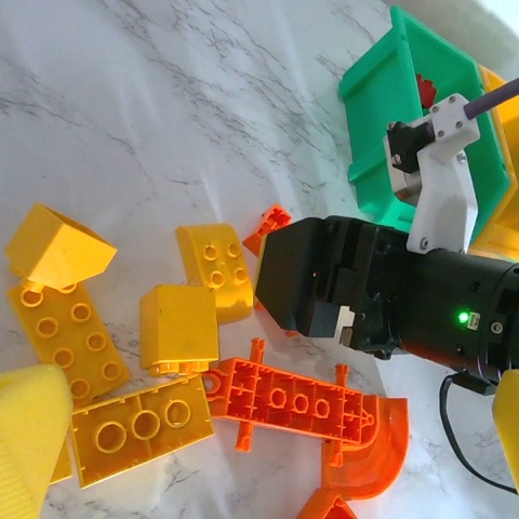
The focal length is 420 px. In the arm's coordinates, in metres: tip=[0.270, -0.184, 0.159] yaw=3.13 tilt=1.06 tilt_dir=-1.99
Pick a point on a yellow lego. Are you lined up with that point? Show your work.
Yellow lego: at (131, 429)
Where the gripper would land if lowered vertically: (118, 411)
Error right in the picture ≈ 0.007 m
Error up in the picture ≈ -0.007 m
Picture right, in the arm's axes = (cos(yaw), sin(yaw)) = (cos(3.13), sin(3.13)) = (-1.000, 0.012)
Picture up, in the arm's axes = (-sin(yaw), cos(yaw)) = (-0.012, -1.000)
Move = error right × picture right + error up × picture up = 0.007 × (-1.000, 0.012) + (-0.007) × (-0.012, -1.000) = (-0.007, 0.007) m
Goal = tip + move = (0.270, -0.184) + (-0.007, 0.007) = (0.263, -0.177) m
Distance to move = √((-0.007)² + 0.007²) = 0.010 m
Lined up (within 0.02 m)? 0.010 < 0.02, so yes
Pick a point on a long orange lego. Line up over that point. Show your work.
Long orange lego: at (253, 394)
Where the gripper would land if lowered vertically: (118, 411)
Error right in the picture ≈ 0.069 m
Error up in the picture ≈ 0.013 m
Picture right, in the arm's axes = (cos(yaw), sin(yaw)) = (cos(3.13), sin(3.13)) = (-1.000, 0.012)
Picture up, in the arm's axes = (-sin(yaw), cos(yaw)) = (-0.012, -1.000)
Move = error right × picture right + error up × picture up = 0.069 × (-1.000, 0.012) + 0.013 × (-0.012, -1.000) = (-0.069, -0.012) m
Goal = tip + move = (0.270, -0.184) + (-0.069, -0.012) = (0.201, -0.196) m
Distance to move = √((-0.069)² + (-0.012)²) = 0.070 m
Lined up to begin with (within 0.02 m)? 0.070 ≥ 0.02, so no
